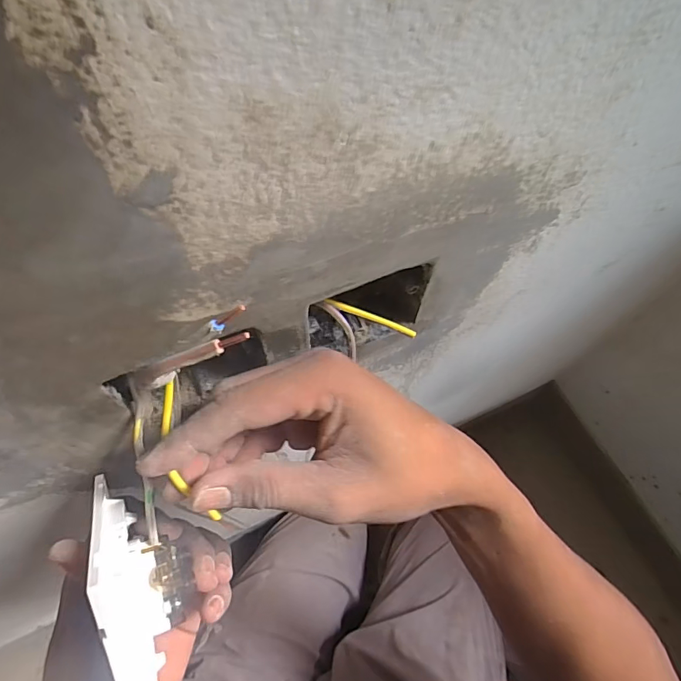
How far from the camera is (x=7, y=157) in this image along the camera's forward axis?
0.091 m

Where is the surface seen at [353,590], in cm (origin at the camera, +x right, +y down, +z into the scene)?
(1.9, 36.2, 64.0)

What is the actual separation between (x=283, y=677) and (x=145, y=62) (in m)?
0.598

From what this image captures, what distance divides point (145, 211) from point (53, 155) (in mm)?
25

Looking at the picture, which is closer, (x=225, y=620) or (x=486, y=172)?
(x=486, y=172)

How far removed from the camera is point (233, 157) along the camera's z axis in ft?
0.381

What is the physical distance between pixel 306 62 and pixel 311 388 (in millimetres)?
119

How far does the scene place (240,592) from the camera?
0.571 m

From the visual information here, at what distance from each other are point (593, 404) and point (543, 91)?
2.412ft

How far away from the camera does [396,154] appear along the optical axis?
0.465ft

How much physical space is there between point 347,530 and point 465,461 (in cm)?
51.9

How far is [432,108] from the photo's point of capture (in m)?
0.132

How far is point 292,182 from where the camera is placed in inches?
5.22

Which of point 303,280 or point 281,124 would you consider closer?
point 281,124

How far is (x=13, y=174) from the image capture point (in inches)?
3.74

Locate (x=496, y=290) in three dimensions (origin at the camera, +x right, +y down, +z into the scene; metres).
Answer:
(0.100, -0.032, 0.283)

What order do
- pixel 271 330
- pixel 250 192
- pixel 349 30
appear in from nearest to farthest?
pixel 349 30 → pixel 250 192 → pixel 271 330

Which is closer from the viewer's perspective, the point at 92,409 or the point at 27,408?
the point at 27,408

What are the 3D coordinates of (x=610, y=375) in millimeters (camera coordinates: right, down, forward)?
(429, 55, 700)

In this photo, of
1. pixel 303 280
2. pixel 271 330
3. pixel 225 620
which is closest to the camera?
pixel 303 280

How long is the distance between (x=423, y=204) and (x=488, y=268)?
0.097 metres

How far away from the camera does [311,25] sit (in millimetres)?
96

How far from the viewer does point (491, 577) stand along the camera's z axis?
0.251m
